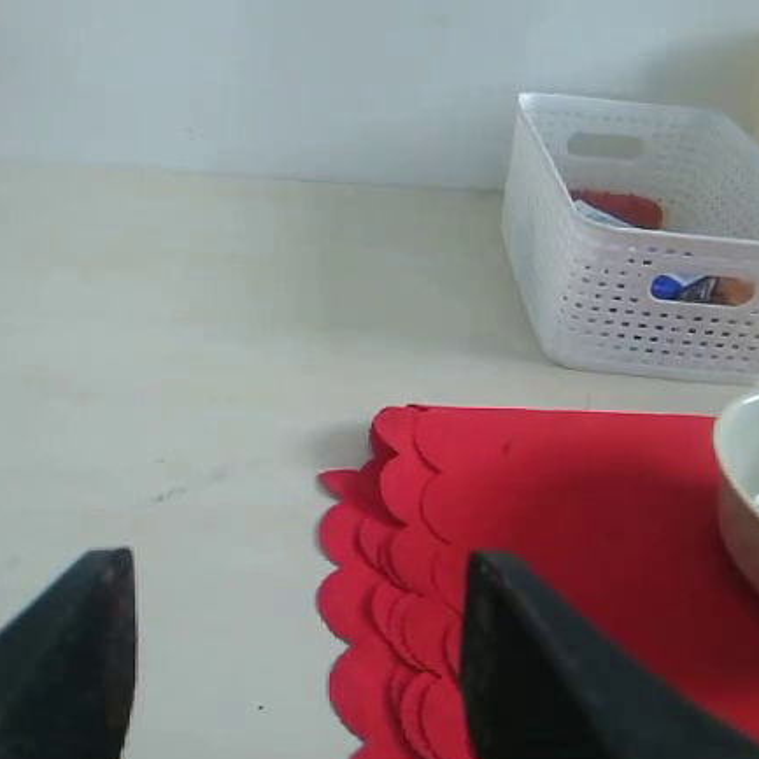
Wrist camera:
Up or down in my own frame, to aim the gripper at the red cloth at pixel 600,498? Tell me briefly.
Move down.
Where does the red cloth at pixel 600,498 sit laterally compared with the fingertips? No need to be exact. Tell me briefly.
Should be 13 cm to the right.
